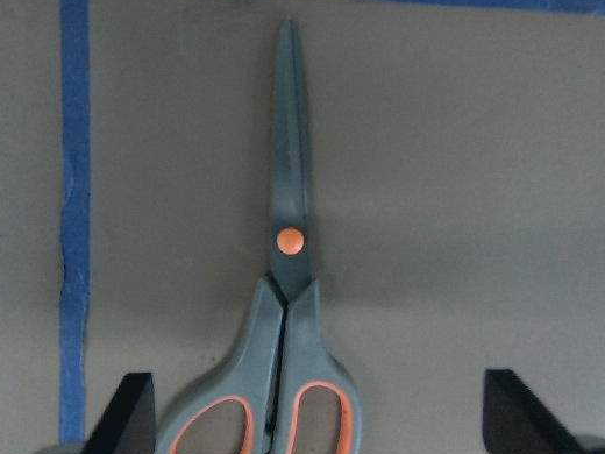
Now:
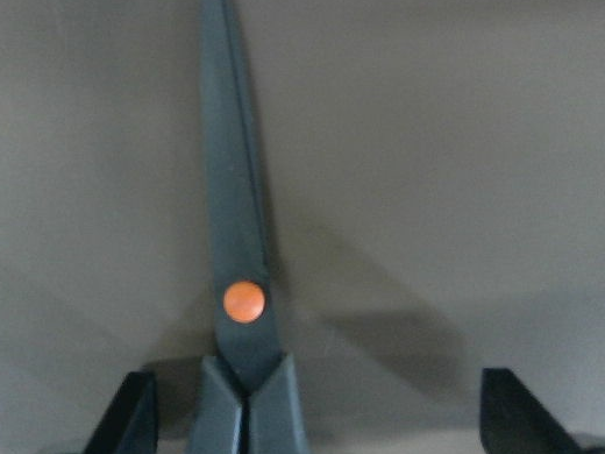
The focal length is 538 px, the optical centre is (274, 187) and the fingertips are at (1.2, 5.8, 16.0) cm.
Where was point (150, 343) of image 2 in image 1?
[223, 264]
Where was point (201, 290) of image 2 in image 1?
[261, 230]
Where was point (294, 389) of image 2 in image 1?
[318, 301]
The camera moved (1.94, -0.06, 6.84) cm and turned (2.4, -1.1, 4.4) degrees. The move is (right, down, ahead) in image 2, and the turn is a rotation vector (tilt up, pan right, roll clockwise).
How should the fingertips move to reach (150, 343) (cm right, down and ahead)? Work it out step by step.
In image 1: (223, 264)
Lens distortion: small
With the camera's turn undone = (223, 264) rotated by (-2.4, 1.1, -4.4) degrees = (240, 290)
Shift in x = 240 − 150 = 90 px
Pixels from centre = 240 − 274 = -34 px
Depth = (focal length × move right − pixels from centre × move ahead) / shift = (538 × 1.94 − (-34) × 6.84) / 90 = (1043.72 − (-232.56)) / 90 = 1276.28 / 90 = 14.2 cm
Right of the camera = (x − centre x) × depth / focal length = (150 − 274) × 14.2 / 538 = -3.3 cm
Down from the camera = (y − centre y) × depth / focal length = (343 − 187) × 14.2 / 538 = 4.1 cm
From the fingertips = (right, down, depth) − fingertips = (-3.3, 4.1, 14.2) − (1.2, 5.8, 16.0) = (-4.5, -1.7, -1.8) cm
Is that point where the fingertips would close? no
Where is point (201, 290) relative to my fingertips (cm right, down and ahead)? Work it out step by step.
In image 1: (261, 230)
Lens distortion: small
With the camera's turn undone = (261, 230) rotated by (-2.4, 1.1, -4.4) degrees = (276, 253)
Shift in x = 276 − 201 = 75 px
Pixels from centre = 276 − 274 = 2 px
Depth = (focal length × move right − pixels from centre × move ahead) / shift = (538 × 1.94 − 2 × 6.84) / 75 = (1043.72 − 13.68) / 75 = 1030.04 / 75 = 13.7 cm
Right of the camera = (x − centre x) × depth / focal length = (201 − 274) × 13.7 / 538 = -1.9 cm
Down from the camera = (y − centre y) × depth / focal length = (290 − 187) × 13.7 / 538 = 2.6 cm
From the fingertips = (right, down, depth) − fingertips = (-1.9, 2.6, 13.7) − (1.2, 5.8, 16.0) = (-3.1, -3.2, -2.3) cm
Is that point where the fingertips would close? no
